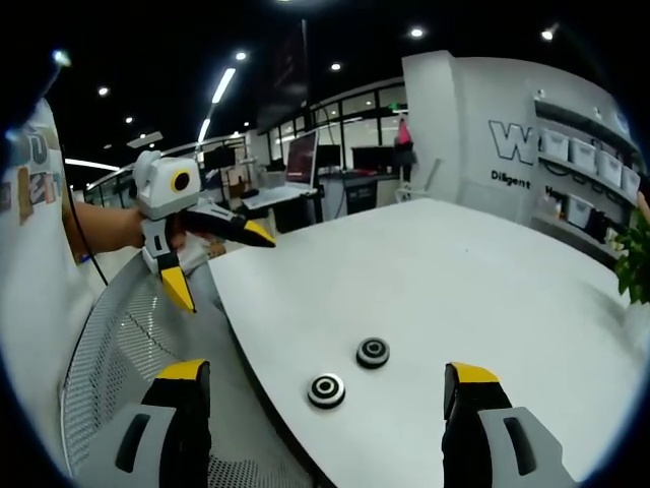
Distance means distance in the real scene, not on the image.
| dist the point at (366, 105) to the point at (222, 165) | 247.1 cm |
| farther-by the point at (366, 105) vs the point at (384, 302) | 247.8 cm |
| 3D dist the point at (421, 210) to the point at (384, 302) | 68.0 cm |
| the point at (222, 165) distance to camera | 276.1 cm |
| the point at (234, 316) depth from viewpoint | 34.8 cm |
| depth reading for the point at (421, 210) | 88.7 cm |
| direct distance the point at (381, 180)–the point at (234, 316) | 220.1 cm |
| the point at (381, 180) depth value | 218.9 cm |
